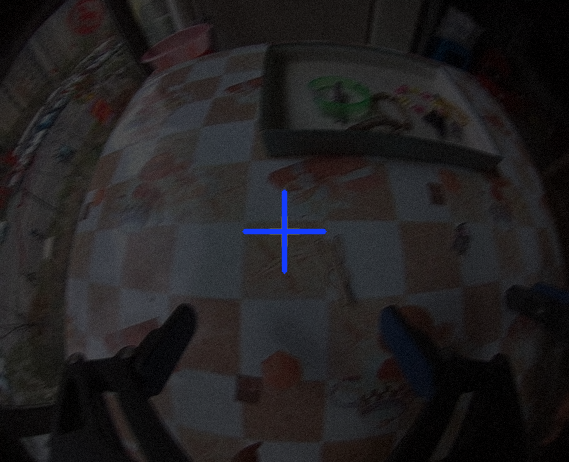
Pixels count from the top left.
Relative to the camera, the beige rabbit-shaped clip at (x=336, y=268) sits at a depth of 16.4cm.
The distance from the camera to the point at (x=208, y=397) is 14.1cm.
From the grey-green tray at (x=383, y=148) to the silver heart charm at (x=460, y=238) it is 11.4cm.
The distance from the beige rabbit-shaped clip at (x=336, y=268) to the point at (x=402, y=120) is 19.4cm.
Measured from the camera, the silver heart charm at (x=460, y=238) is 16.0cm away.
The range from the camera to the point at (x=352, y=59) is 24.0cm.
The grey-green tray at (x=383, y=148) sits 17.8cm from the camera.
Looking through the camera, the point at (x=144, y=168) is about 21.2cm away.
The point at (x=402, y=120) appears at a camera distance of 20.4cm.
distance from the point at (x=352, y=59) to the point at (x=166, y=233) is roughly 35.6cm
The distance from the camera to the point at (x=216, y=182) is 19.6cm.
